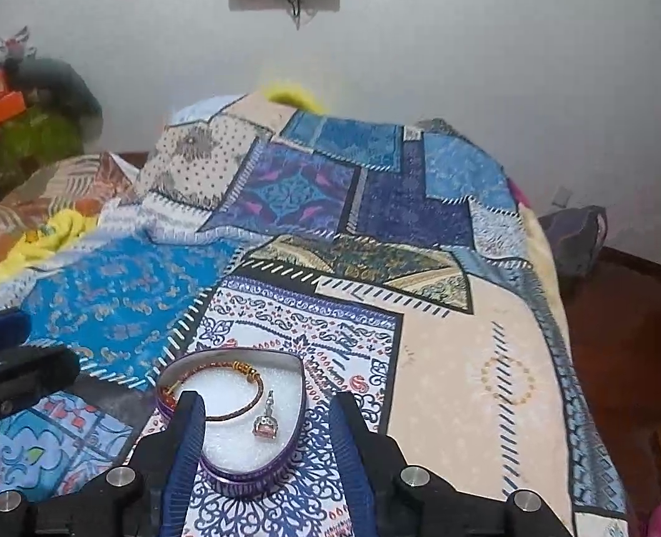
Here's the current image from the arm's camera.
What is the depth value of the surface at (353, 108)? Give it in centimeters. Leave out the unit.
142.6
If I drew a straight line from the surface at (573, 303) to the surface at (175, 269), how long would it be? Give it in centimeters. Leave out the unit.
147.0
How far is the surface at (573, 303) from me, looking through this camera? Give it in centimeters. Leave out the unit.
131.4
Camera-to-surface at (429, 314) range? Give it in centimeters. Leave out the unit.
36.1
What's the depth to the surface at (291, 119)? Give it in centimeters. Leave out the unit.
82.3
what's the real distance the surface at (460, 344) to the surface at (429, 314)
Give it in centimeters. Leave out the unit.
4.2
